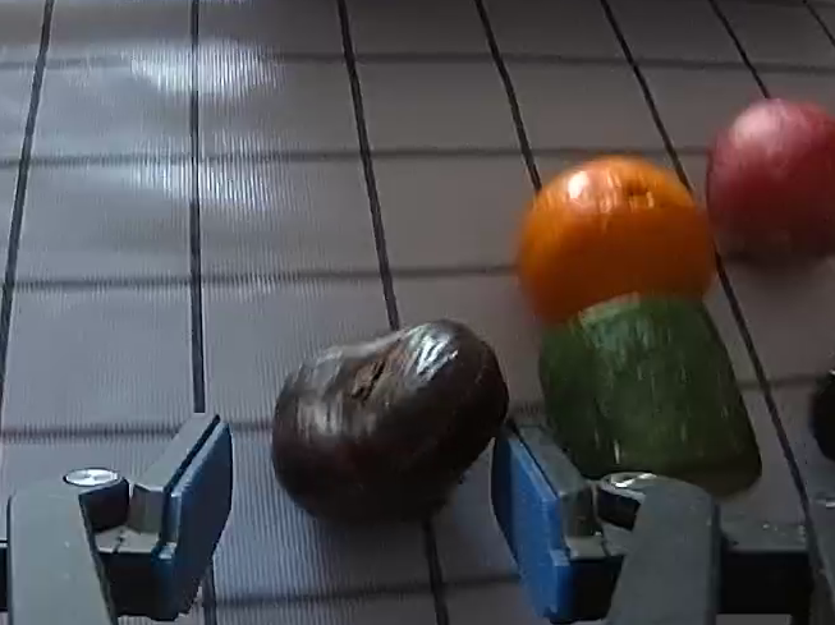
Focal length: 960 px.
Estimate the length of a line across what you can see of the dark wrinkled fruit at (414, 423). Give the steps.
Real size ≈ 4.2 cm
Endpoints: (271, 458), (508, 401)
Apparent size = sqrt((508 - 271)^2 + (458 - 401)^2) = 244 px
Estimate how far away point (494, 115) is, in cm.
24.2
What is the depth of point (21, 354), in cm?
18.2
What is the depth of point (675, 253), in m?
0.179
